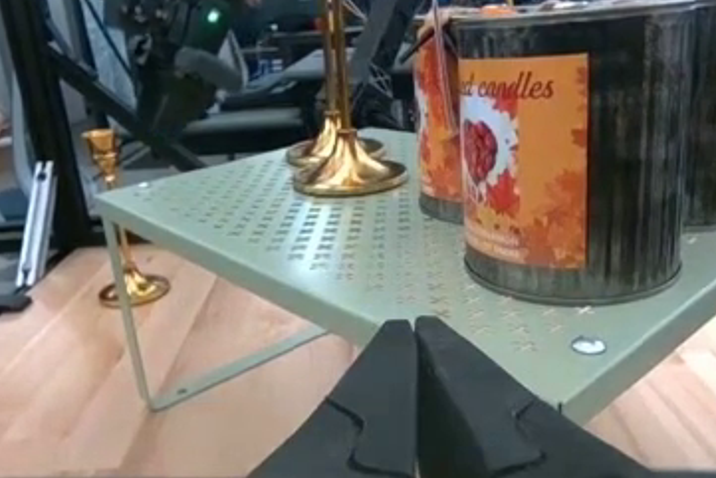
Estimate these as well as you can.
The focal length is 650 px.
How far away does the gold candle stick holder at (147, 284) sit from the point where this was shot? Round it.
63 centimetres
